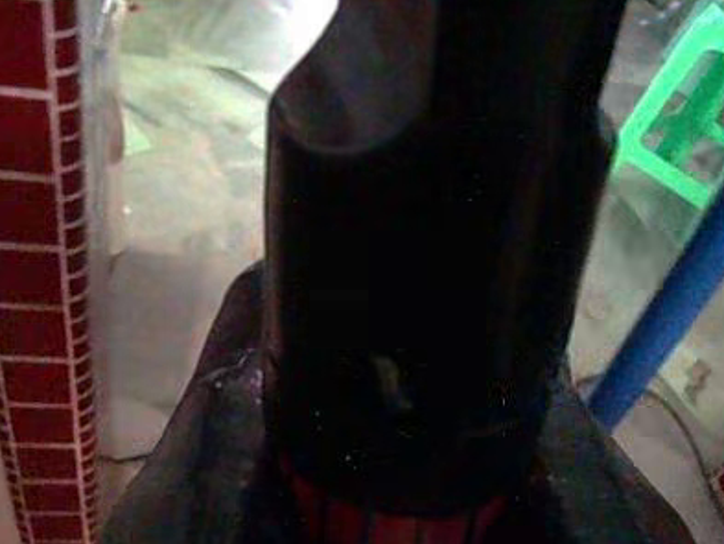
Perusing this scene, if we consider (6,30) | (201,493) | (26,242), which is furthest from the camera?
(26,242)

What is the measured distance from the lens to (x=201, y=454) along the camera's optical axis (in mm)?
61

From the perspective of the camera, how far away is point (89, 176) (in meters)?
0.427

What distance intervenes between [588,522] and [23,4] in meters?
0.356

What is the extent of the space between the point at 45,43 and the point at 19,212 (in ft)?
0.336

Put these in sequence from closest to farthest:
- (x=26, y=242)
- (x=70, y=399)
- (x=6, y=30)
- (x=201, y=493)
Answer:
1. (x=201, y=493)
2. (x=6, y=30)
3. (x=26, y=242)
4. (x=70, y=399)

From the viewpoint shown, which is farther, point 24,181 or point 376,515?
point 24,181

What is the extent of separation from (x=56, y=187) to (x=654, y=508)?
394mm

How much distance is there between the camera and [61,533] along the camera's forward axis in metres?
0.625

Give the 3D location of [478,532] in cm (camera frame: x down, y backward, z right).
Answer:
(2.3, -6.5, 1.0)

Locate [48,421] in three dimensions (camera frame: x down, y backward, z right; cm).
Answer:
(10.7, -52.6, -22.5)

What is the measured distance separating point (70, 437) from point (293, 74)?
540mm

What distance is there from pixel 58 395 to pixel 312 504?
1.625ft

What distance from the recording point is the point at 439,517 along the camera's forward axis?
2.43 inches

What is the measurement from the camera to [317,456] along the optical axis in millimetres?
61

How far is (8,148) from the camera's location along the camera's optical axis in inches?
15.09

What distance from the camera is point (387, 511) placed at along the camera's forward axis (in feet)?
0.200

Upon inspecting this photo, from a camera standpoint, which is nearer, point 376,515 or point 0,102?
point 376,515

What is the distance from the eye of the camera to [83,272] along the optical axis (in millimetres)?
452

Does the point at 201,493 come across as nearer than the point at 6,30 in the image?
Yes

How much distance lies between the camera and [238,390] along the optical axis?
0.068m

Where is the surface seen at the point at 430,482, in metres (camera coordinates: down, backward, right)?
(0.017, -0.060, 0.005)

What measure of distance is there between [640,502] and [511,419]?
1.4 centimetres
